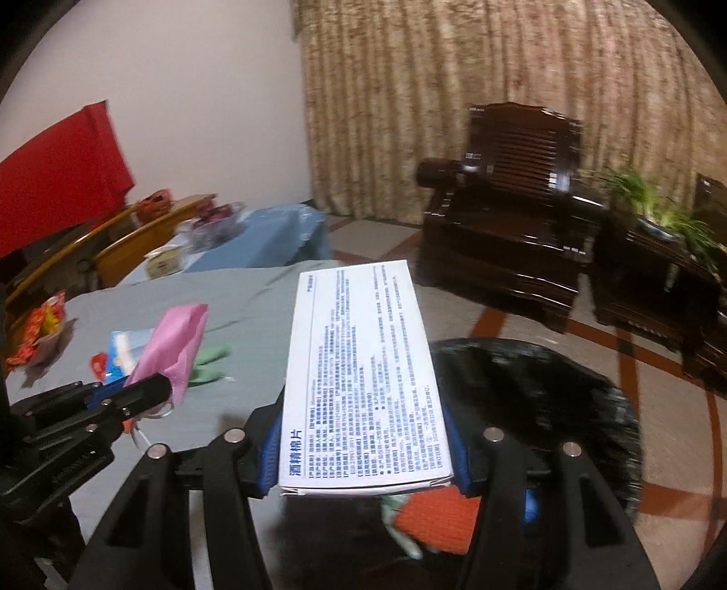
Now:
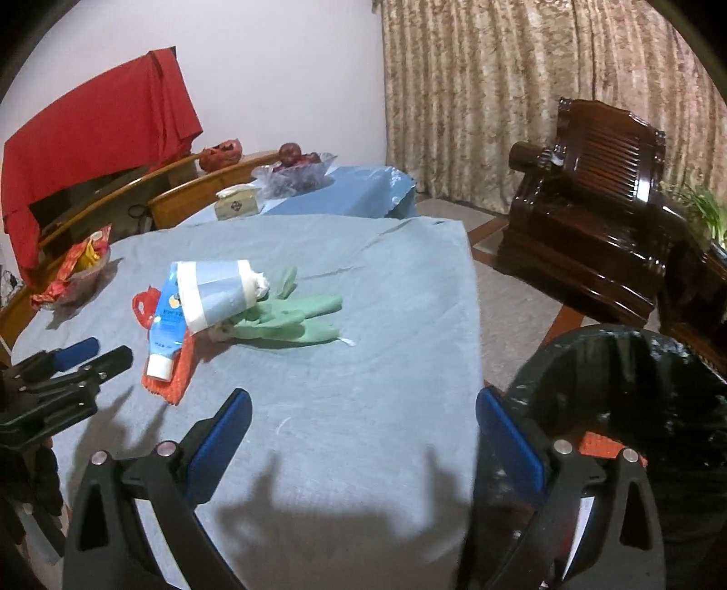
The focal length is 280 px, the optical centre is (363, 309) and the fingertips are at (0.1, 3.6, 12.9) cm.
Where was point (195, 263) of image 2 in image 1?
[127, 332]
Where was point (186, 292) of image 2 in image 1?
[123, 355]
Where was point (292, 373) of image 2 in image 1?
[193, 404]
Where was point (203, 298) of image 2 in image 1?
[135, 358]
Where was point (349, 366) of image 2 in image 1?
[229, 396]
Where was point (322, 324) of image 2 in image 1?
[213, 368]
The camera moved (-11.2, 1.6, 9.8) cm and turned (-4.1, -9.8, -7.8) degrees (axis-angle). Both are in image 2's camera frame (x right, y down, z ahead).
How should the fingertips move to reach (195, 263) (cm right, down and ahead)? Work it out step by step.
In image 1: (127, 332)
Lens distortion: too large to triangulate
Depth ≈ 23.7 cm
Right of the camera ≈ -16.6 cm
Down from the camera ≈ -4.6 cm
From the fingertips = (right, down, depth) - fingertips = (-16.6, -4.6, 23.7) - (0.1, 3.6, 12.9) = (-16.7, -8.2, 10.8) cm
Would the fingertips close on that exact spot? no
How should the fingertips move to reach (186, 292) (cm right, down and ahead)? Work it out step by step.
In image 1: (123, 355)
Lens distortion: too large to triangulate
Depth ≈ 22.1 cm
Right of the camera ≈ -16.5 cm
Down from the camera ≈ -1.6 cm
From the fingertips = (right, down, depth) - fingertips = (-16.5, -1.6, 22.1) - (0.1, 3.6, 12.9) = (-16.6, -5.2, 9.2) cm
Would the fingertips close on that exact spot? no
